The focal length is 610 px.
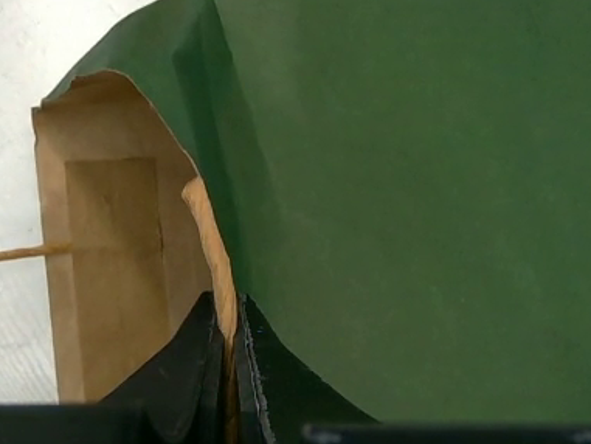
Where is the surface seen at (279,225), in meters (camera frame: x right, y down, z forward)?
(-0.005, 0.001, 0.180)

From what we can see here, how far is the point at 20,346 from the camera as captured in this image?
0.973 ft

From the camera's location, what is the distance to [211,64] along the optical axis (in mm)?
176

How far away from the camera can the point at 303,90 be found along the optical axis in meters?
0.19

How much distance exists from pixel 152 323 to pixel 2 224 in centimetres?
10.5

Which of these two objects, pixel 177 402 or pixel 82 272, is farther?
pixel 82 272

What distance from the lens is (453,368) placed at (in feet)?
0.66

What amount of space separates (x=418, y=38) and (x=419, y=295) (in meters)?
0.09

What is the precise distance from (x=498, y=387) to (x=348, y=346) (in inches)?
2.29

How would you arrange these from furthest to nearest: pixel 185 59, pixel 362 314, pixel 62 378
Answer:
pixel 62 378 → pixel 362 314 → pixel 185 59

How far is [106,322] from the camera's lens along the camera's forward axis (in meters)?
0.27

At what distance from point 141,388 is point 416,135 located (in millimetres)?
147

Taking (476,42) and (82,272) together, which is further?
(82,272)

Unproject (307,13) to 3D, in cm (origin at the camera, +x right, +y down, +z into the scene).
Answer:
(0.4, -6.7, 19.5)

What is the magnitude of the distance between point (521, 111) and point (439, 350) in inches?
3.65

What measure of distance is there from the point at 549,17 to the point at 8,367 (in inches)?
11.40

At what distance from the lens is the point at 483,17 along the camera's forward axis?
0.750 ft

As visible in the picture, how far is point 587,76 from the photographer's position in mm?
244

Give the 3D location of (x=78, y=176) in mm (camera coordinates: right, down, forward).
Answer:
(-96, -20, 260)

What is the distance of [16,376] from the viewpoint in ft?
0.96

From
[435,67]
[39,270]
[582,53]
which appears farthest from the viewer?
[39,270]

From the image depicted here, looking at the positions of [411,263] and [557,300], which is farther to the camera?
[557,300]

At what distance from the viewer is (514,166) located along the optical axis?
0.22m
